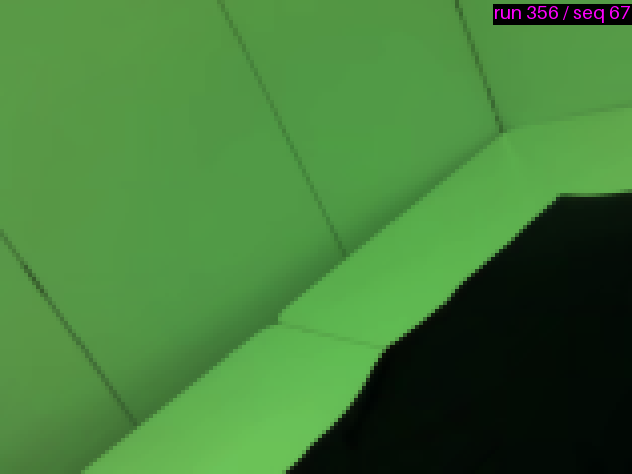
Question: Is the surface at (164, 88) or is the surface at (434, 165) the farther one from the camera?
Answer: The surface at (434, 165)

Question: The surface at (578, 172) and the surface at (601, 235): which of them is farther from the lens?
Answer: The surface at (578, 172)

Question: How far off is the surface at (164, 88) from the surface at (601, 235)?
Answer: Roughly 55.7 centimetres

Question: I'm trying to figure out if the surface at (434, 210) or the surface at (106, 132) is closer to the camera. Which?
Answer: The surface at (106, 132)

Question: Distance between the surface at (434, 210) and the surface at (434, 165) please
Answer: Roughly 14.6 centimetres

